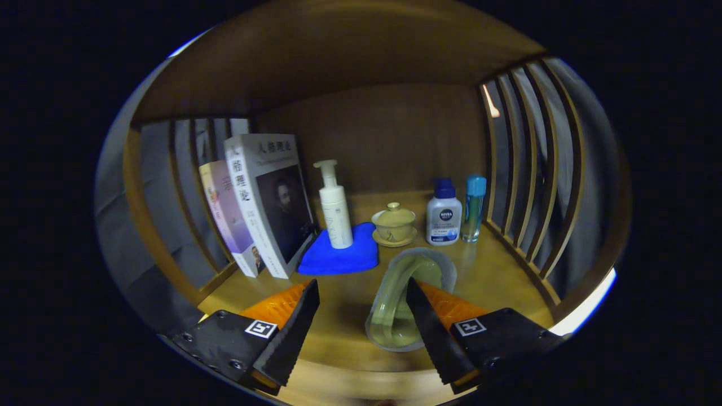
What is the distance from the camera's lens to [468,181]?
10.74 inches

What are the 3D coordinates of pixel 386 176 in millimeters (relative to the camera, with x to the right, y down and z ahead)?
(42, -79, 373)

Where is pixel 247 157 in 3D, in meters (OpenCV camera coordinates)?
(-0.160, -0.082, 0.203)

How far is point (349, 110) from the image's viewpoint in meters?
0.325

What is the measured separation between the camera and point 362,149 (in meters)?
0.357

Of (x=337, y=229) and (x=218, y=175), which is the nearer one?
(x=218, y=175)

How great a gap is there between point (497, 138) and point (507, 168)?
0.226ft

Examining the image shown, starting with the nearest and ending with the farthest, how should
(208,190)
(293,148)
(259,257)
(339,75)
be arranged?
(208,190)
(339,75)
(259,257)
(293,148)

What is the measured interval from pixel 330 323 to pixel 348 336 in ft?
0.106

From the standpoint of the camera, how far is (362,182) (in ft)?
1.262

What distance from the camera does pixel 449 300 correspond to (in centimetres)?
10.0

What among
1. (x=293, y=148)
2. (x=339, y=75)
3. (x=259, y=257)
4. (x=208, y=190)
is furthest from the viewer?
(x=293, y=148)

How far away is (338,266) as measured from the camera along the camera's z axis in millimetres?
283

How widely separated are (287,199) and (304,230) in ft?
0.283

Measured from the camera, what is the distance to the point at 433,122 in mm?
311

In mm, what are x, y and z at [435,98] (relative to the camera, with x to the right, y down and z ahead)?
(140, -258, 287)

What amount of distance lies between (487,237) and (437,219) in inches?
5.16

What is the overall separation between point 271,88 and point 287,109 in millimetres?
117

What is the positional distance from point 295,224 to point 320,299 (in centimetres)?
16.6

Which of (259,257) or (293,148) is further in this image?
(293,148)

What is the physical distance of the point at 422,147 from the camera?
337 millimetres

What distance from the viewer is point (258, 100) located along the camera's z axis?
0.256 m

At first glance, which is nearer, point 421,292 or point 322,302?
point 421,292
